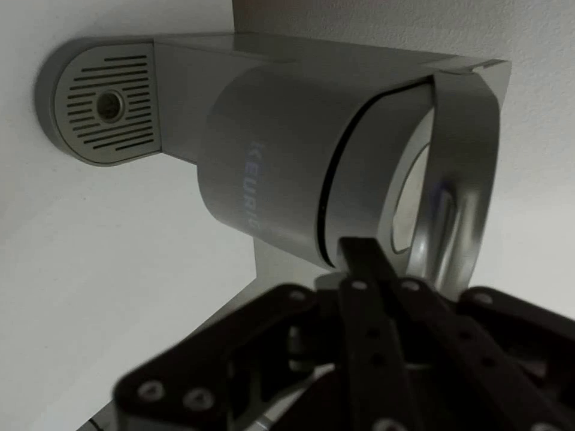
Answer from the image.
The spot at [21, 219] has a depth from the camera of 0.380 metres.
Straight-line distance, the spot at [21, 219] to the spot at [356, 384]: 0.387 metres.
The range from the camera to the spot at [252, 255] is 0.689 metres.
